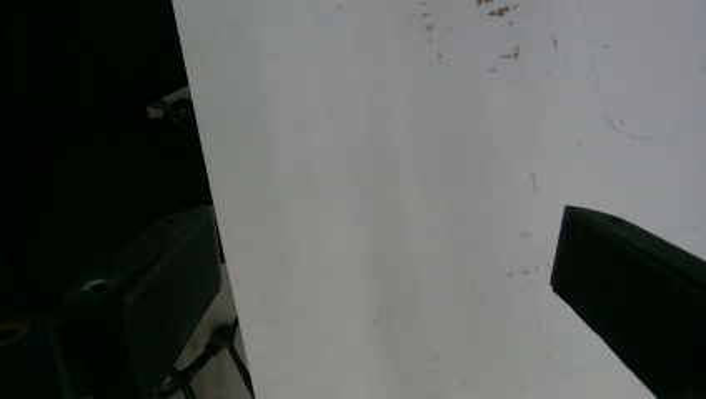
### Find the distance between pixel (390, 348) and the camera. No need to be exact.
roughly 273mm

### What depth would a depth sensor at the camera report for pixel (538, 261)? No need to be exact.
roughly 272mm

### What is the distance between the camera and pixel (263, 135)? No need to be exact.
roughly 269mm

